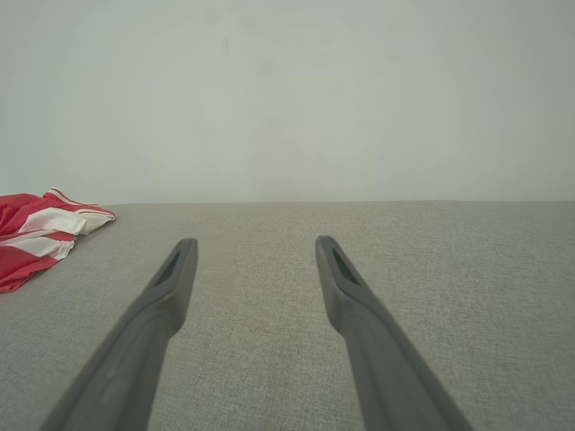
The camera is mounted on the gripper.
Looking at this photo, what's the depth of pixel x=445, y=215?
35.9 cm
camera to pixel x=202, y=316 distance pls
25.0 cm
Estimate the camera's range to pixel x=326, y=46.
50.0 cm
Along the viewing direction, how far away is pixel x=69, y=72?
64.2 cm
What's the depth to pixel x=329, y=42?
49.6 cm
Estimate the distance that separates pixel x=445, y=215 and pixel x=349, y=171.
24.2 cm
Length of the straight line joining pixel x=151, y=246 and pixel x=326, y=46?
41.8 cm
